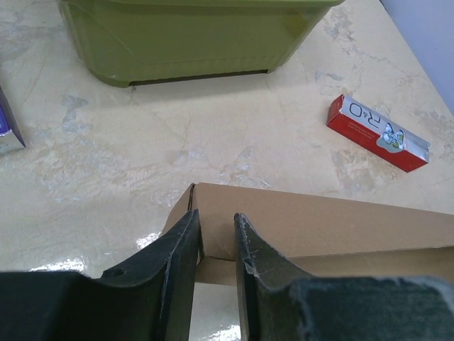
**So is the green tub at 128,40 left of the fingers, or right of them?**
Left.

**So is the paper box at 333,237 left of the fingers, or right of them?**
Right.

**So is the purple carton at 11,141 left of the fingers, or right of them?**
Left.

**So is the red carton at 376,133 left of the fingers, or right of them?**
Right.

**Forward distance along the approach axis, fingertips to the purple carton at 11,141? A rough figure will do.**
15 cm.

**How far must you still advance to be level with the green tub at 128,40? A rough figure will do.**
23 cm.

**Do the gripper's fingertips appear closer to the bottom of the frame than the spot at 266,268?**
No.

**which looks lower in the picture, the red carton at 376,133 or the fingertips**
The fingertips.

